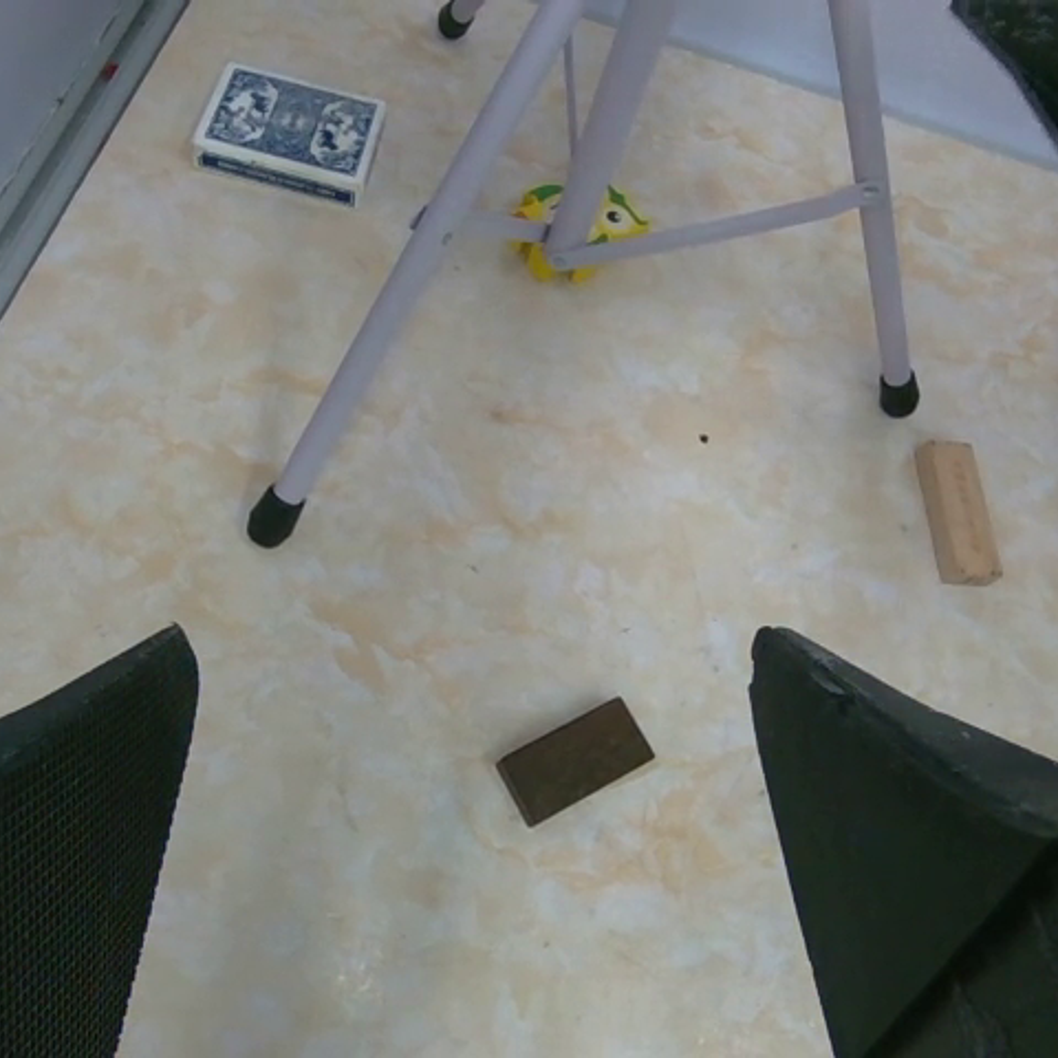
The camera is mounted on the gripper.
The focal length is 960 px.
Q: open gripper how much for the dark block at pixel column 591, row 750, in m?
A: About 0.028 m across.
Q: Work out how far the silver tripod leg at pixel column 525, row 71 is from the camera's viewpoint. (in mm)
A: I'd estimate 311 mm.
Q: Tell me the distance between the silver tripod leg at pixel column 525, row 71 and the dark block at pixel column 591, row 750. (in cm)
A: 25.8 cm
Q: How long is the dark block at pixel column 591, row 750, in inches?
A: Estimated 2.4 in.
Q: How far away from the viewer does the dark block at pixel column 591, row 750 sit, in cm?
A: That's 39.6 cm.
